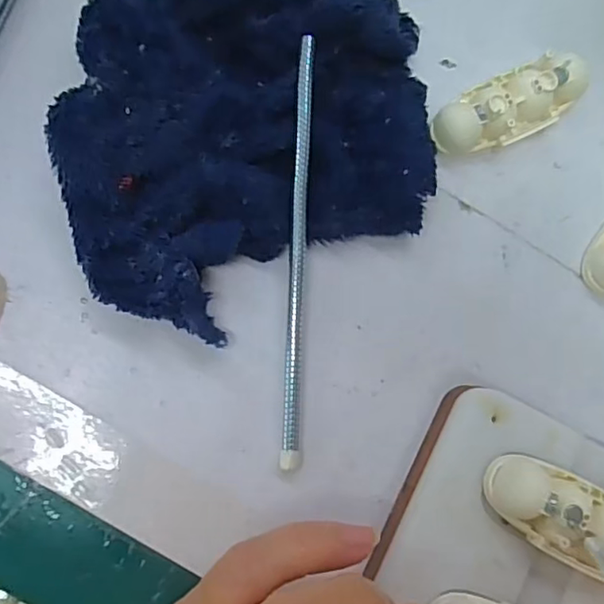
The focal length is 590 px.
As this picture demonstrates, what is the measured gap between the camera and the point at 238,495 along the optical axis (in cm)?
19.4

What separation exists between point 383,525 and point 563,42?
197 millimetres

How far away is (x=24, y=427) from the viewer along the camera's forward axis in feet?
0.610

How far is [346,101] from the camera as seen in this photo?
0.208m

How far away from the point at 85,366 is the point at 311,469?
0.082 m

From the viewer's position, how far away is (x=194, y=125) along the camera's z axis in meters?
0.190

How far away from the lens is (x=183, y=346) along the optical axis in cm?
19.7

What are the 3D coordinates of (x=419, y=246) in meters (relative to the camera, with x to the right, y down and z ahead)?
(0.042, -0.020, 0.212)

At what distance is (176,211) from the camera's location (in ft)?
0.608

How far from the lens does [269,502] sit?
0.639 ft

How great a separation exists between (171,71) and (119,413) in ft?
0.371

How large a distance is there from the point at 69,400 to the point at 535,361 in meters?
0.162

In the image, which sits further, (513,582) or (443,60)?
(443,60)

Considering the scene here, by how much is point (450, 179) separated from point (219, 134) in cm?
8.5

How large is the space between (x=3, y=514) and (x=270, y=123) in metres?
0.152

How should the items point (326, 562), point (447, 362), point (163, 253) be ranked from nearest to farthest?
point (326, 562) < point (163, 253) < point (447, 362)

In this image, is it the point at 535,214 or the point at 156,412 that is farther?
the point at 535,214

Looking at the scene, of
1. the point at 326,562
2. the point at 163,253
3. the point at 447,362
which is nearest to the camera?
the point at 326,562

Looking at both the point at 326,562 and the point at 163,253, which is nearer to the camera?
the point at 326,562

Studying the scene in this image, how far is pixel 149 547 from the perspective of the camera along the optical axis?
0.189m

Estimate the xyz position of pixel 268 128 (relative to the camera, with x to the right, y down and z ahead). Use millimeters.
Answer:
(-11, -58, 197)

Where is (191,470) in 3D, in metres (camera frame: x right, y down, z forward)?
(-0.036, 0.056, 0.193)

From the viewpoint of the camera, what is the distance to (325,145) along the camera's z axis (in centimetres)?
20.6
